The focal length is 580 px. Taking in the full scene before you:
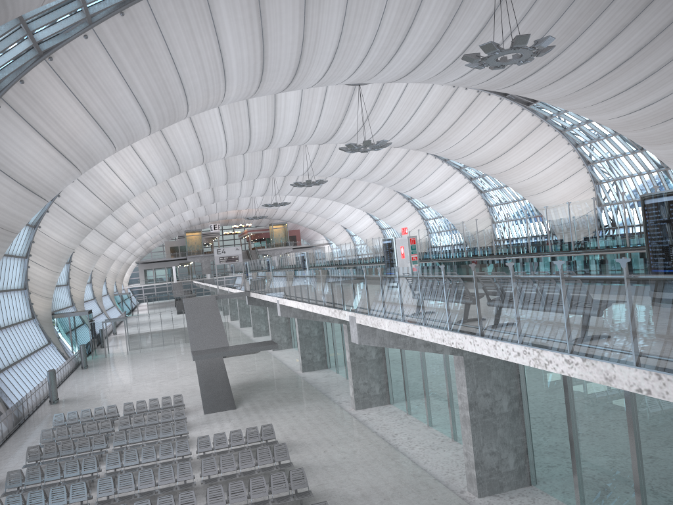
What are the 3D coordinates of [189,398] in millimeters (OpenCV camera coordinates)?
(-7497, 7429, 29745)

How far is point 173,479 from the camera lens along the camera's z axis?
16657 mm

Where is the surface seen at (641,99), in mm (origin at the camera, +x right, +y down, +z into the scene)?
(19218, -9640, 36769)

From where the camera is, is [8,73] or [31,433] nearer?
[8,73]

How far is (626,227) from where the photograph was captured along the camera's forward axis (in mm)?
13726

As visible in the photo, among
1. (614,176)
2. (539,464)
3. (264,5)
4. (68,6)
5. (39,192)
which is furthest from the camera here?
(614,176)

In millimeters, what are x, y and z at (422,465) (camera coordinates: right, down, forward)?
(2568, 6365, 17449)

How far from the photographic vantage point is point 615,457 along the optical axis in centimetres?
1219

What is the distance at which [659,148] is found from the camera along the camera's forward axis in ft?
136

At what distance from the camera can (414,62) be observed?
1309 inches

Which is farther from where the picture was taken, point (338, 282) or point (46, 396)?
point (46, 396)

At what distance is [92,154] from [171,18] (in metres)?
8.31

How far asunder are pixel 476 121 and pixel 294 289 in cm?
3497

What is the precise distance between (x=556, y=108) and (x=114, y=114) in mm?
35655

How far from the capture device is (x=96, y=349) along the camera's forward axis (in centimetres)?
4895

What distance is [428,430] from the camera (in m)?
20.7

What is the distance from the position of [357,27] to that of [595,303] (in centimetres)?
2530

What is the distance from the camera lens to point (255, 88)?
31.7 meters

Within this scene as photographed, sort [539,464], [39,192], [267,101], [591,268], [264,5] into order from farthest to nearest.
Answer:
[267,101] > [39,192] > [264,5] > [539,464] > [591,268]

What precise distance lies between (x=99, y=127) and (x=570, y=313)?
25169mm

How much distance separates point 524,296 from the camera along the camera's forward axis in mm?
7273

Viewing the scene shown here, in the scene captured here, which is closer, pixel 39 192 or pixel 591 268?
pixel 591 268

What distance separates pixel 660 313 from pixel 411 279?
553cm
